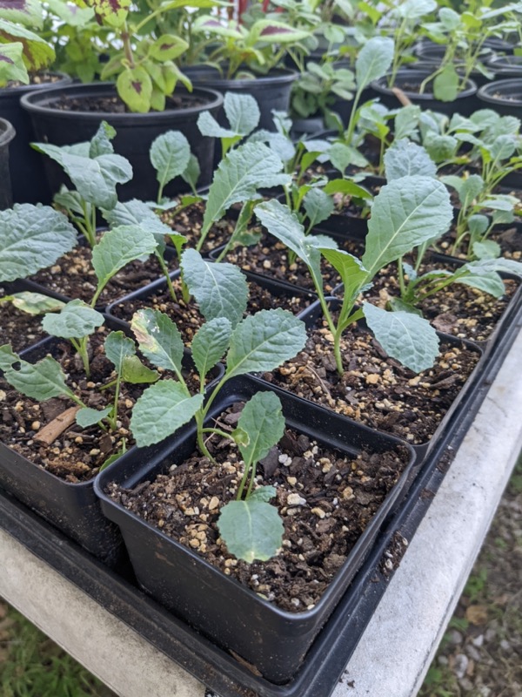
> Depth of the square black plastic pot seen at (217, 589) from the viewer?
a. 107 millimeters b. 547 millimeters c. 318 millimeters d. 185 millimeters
c
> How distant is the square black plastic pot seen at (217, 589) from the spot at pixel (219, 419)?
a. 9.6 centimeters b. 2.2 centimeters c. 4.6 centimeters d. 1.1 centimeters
a
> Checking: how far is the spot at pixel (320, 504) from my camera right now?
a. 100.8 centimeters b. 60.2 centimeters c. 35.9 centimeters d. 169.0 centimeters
c
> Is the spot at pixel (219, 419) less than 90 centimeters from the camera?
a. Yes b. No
a
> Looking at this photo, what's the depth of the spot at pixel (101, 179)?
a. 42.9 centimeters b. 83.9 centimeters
a
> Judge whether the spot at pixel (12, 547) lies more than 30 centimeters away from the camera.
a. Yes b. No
a
